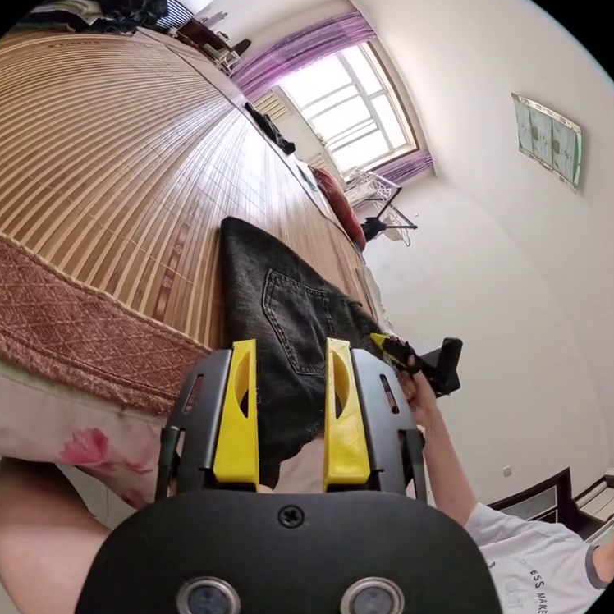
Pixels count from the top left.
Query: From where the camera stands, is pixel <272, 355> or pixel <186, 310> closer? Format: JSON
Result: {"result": "pixel <186, 310>"}
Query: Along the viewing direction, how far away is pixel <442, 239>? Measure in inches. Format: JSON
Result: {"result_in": 184.0}
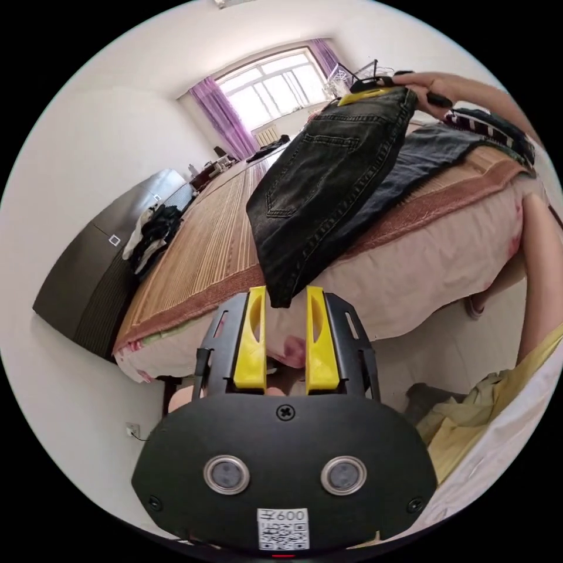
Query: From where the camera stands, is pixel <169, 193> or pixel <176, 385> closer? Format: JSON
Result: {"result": "pixel <176, 385>"}
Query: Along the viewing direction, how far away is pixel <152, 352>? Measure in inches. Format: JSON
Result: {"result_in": 21.1}
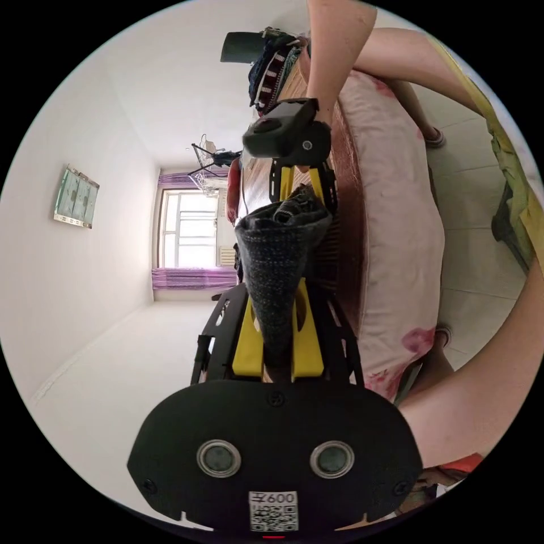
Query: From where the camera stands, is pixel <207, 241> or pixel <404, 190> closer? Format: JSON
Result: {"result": "pixel <404, 190>"}
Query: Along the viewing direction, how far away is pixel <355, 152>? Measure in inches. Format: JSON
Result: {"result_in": 11.6}
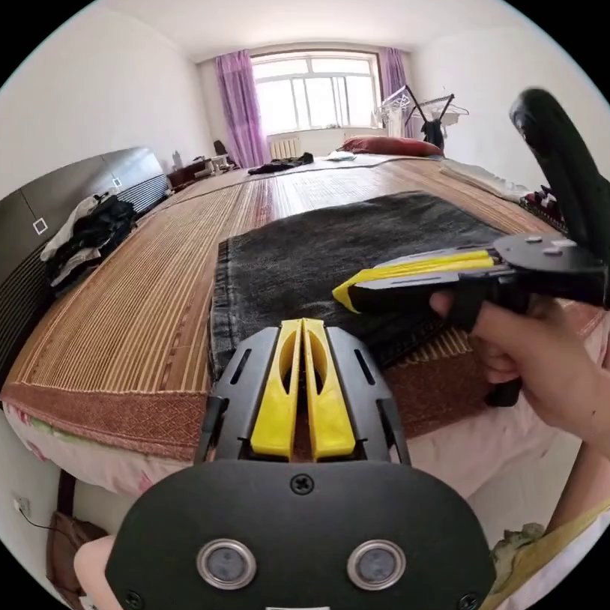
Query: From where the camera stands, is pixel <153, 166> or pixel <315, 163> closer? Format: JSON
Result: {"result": "pixel <315, 163>"}
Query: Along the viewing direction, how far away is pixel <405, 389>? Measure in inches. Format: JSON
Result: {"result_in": 8.4}
